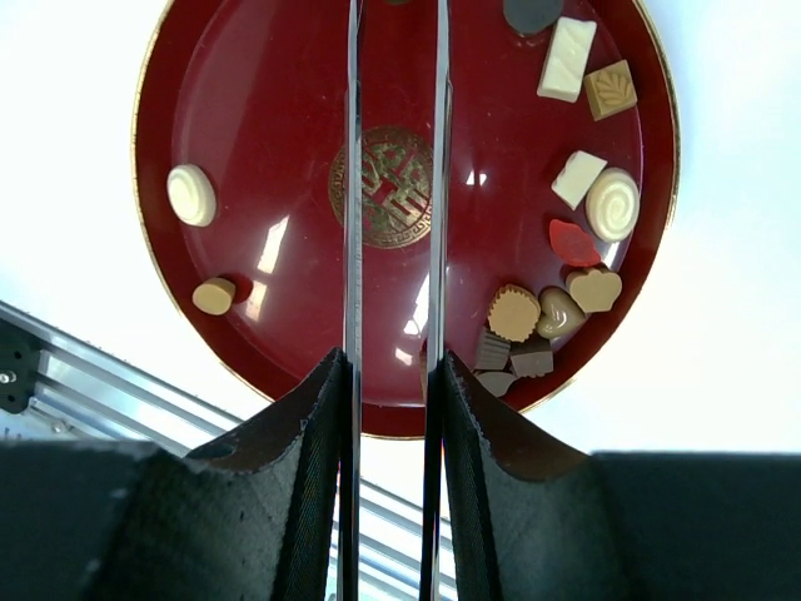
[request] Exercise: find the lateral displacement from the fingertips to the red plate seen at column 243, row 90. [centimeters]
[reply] 9.2cm to the left.
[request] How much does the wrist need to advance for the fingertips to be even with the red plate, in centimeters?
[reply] 19.6cm.
